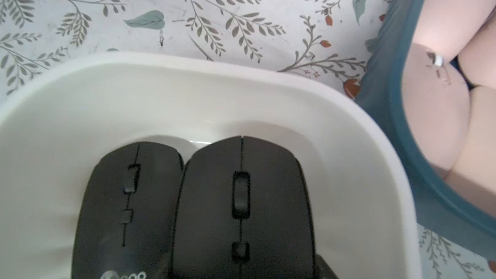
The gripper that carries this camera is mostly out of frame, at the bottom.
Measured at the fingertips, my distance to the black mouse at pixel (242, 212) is 0.03 m.
